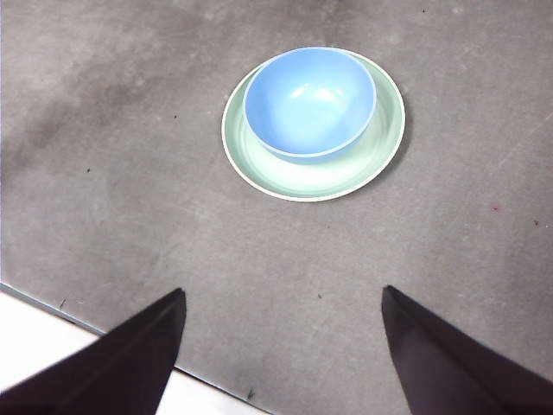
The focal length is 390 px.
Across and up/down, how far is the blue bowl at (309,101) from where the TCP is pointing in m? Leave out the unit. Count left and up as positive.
[-0.031, 0.020]
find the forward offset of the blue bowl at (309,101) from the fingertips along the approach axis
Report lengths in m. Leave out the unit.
0.377
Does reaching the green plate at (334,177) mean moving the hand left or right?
right
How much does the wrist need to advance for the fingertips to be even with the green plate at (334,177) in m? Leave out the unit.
0.301
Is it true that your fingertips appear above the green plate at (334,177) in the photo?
no
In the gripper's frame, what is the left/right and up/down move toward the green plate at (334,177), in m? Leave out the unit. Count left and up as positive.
[-0.055, -0.052]
